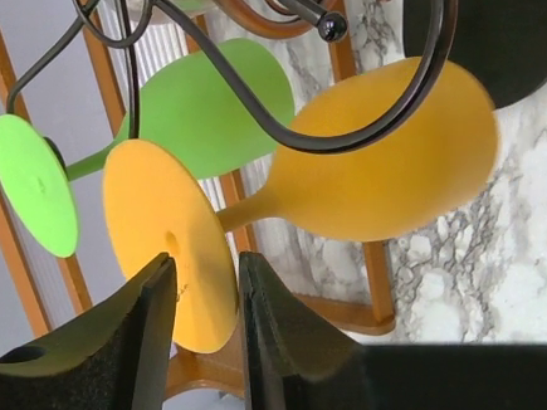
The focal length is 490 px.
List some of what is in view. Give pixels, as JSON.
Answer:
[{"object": "green glass", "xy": [203, 115]}, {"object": "wine glass", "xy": [377, 164]}]

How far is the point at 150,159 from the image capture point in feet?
0.505

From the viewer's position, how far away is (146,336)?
0.096m

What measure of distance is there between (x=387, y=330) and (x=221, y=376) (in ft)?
0.582

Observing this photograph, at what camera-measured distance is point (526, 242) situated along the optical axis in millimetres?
439

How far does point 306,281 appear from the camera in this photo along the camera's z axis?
0.605 meters

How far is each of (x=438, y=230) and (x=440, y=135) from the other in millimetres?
289

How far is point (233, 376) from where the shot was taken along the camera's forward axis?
1.581ft

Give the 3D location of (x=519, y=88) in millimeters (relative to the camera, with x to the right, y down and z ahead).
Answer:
(183, -87, 381)

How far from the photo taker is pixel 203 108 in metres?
0.268

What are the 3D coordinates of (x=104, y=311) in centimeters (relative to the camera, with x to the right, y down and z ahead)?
(-3.3, 2.1, 9.5)

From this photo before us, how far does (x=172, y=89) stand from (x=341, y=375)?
0.825 ft

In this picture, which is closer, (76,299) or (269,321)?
(269,321)

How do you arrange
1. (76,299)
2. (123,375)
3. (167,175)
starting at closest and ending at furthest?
1. (123,375)
2. (167,175)
3. (76,299)

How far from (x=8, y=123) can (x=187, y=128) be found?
9.0 centimetres

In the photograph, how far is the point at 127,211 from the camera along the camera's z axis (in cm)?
17.5

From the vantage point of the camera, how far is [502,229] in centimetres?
44.7

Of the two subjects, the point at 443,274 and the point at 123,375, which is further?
the point at 443,274
